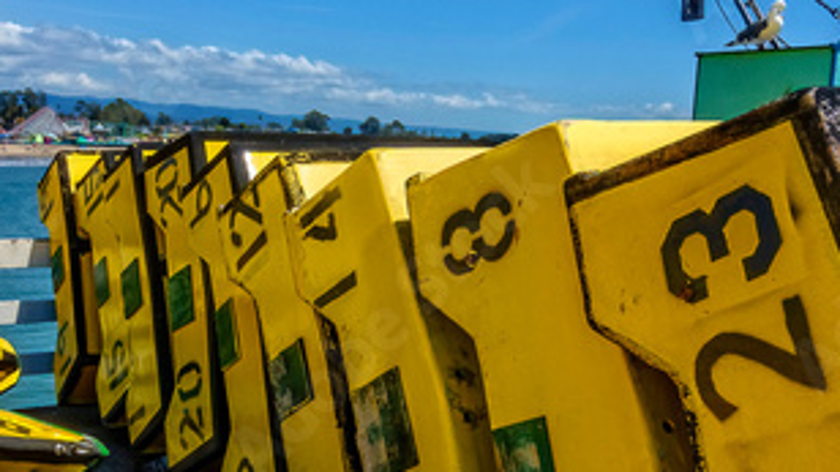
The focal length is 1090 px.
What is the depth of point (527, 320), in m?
2.035
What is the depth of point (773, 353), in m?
1.633
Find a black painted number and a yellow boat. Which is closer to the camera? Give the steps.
Black painted number: at (765, 356), depth ≈ 164.5 cm
Yellow boat: at (72, 274), depth ≈ 487.9 cm
Compare the depths: 164.5 < 487.9
Closer: black painted number
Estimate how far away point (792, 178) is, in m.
1.595
